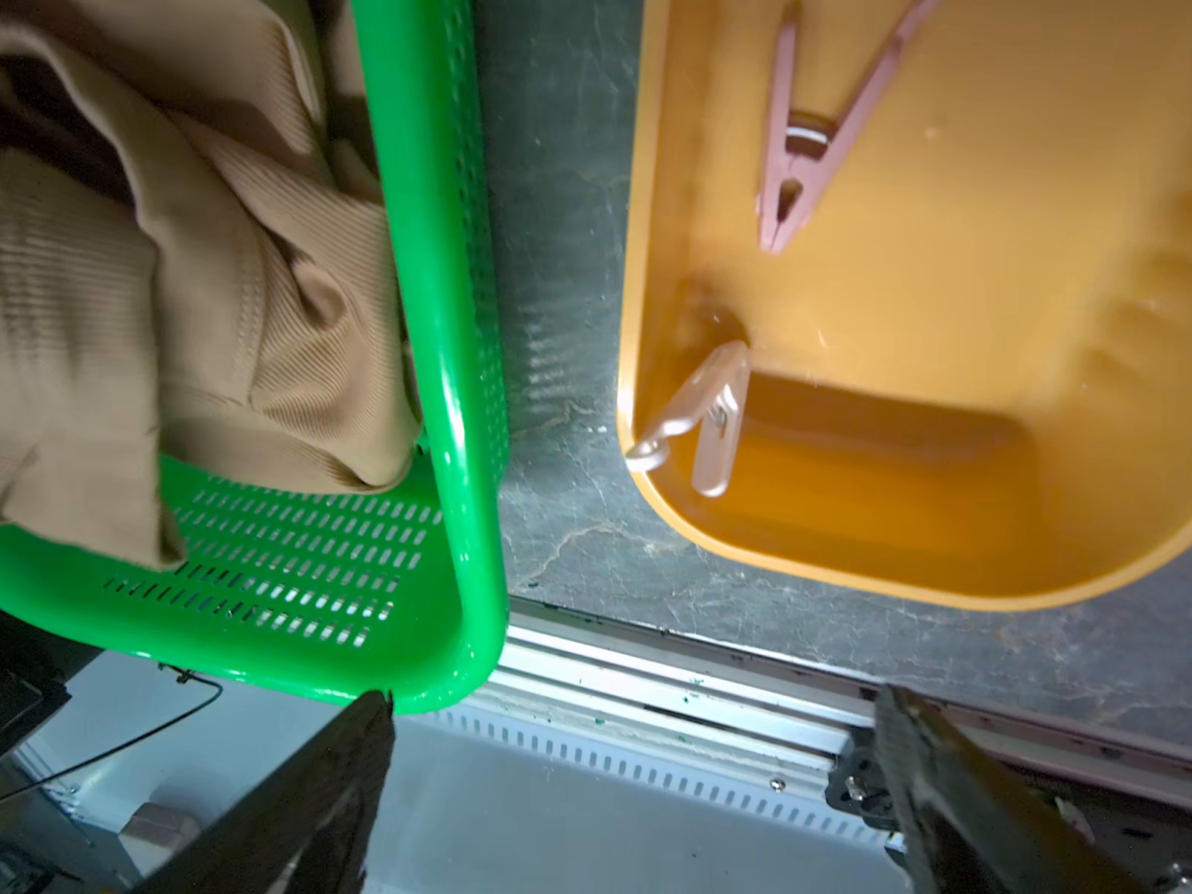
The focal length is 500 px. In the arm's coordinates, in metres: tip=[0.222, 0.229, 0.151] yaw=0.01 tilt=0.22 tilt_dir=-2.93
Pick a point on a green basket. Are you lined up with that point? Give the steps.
Green basket: at (326, 597)
Where the gripper would land: (686, 471)
Error right in the image: about -0.152 m
Error up in the image: about -0.074 m
Image right, in the arm's axes = (cos(yaw), sin(yaw)) = (cos(0.01), sin(0.01)) = (1.000, 0.010)
Image up, in the arm's axes = (-sin(yaw), cos(yaw)) = (-0.010, 1.000)
Move = error right * image right + error up * image up = -0.152 * (1.000, 0.010) + (-0.074) * (-0.010, 1.000) = (-0.151, -0.076) m
New position = tip + move = (0.222, 0.229) + (-0.151, -0.076) = (0.071, 0.153) m
Length of the move = sqrt((-0.151)^2 + (-0.076)^2) = 0.169 m
Lined up (within 0.02 m)? 0.169 >= 0.02, so no
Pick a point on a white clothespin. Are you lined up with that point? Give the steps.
White clothespin: at (708, 401)
Where the gripper would land: (686, 471)
Error right in the image: about 0.005 m
Error up in the image: about 0.021 m
Image right, in the arm's axes = (cos(yaw), sin(yaw)) = (cos(0.01), sin(0.01)) = (1.000, 0.010)
Image up, in the arm's axes = (-sin(yaw), cos(yaw)) = (-0.010, 1.000)
Move = error right * image right + error up * image up = 0.005 * (1.000, 0.010) + 0.021 * (-0.010, 1.000) = (0.005, 0.021) m
New position = tip + move = (0.222, 0.229) + (0.005, 0.021) = (0.227, 0.250) m
Length of the move = sqrt(0.005^2 + 0.021^2) = 0.022 m
Lined up (within 0.02 m)? 0.022 >= 0.02, so no
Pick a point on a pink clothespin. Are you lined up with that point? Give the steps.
Pink clothespin: at (808, 153)
Where the gripper would land: (686, 471)
Error right in the image: about 0.029 m
Error up in the image: about 0.088 m
Image right, in the arm's axes = (cos(yaw), sin(yaw)) = (cos(0.01), sin(0.01)) = (1.000, 0.010)
Image up, in the arm's axes = (-sin(yaw), cos(yaw)) = (-0.010, 1.000)
Move = error right * image right + error up * image up = 0.029 * (1.000, 0.010) + 0.088 * (-0.010, 1.000) = (0.028, 0.088) m
New position = tip + move = (0.222, 0.229) + (0.028, 0.088) = (0.250, 0.317) m
Length of the move = sqrt(0.028^2 + 0.088^2) = 0.092 m
Lined up (within 0.02 m)? 0.092 >= 0.02, so no
